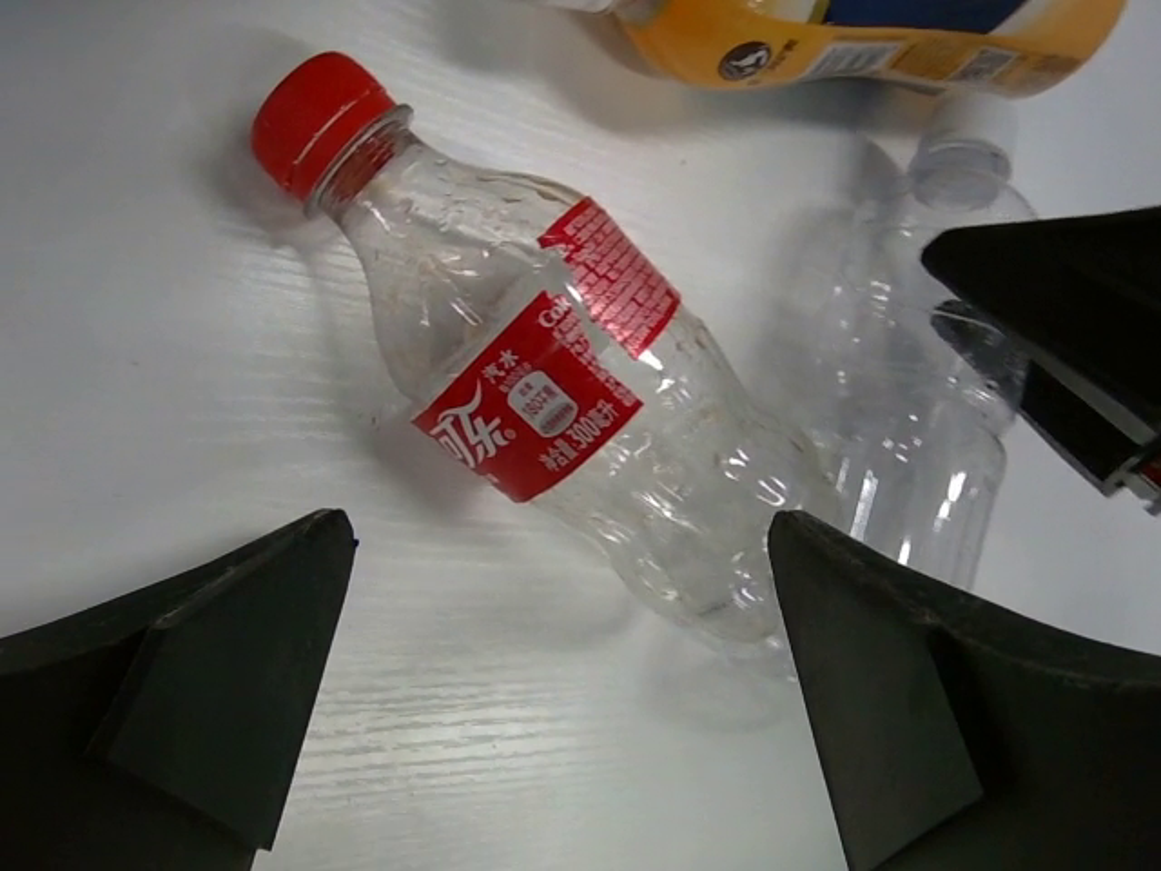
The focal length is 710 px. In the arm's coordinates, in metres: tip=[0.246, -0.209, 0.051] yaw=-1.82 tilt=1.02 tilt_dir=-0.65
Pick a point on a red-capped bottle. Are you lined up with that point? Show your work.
Red-capped bottle: pixel (545, 409)
Spot straight below the gripper: (476, 510)
Gap right in the picture ~ -0.006 m (as if seen from straight overhead; perspective puts the point's pixel right of the landing spot)
Gap up in the picture ~ 0.023 m
Picture right, in the arm's axes = (cos(yaw), sin(yaw)) = (cos(-1.82), sin(-1.82)) = (-0.247, -0.969)
Picture up, in the arm's axes = (-sin(yaw), cos(yaw)) = (0.969, -0.247)
Move = gap right * picture right + gap up * picture up = -0.006 * (-0.247, -0.969) + 0.023 * (0.969, -0.247) = (0.024, 0.000) m
Target = tip + move = (0.246, -0.209) + (0.024, 0.000) = (0.270, -0.209) m
Distance to move = sqrt(0.024**2 + 0.000**2) = 0.024 m
Lined up (within 0.02 m)? 0.024 >= 0.02, so no
